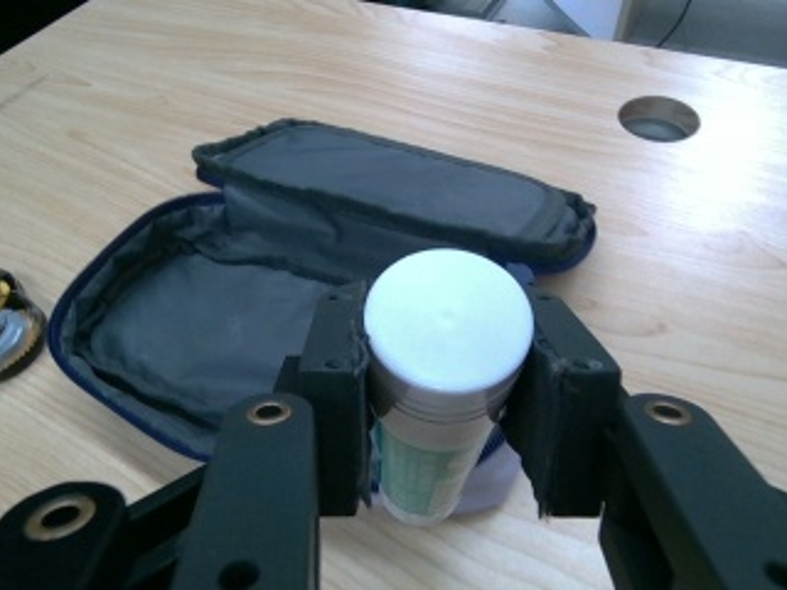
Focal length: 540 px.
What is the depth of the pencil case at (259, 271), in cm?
26.3
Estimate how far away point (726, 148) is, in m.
0.32
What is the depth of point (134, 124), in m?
0.40
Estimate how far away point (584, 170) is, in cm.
32.5
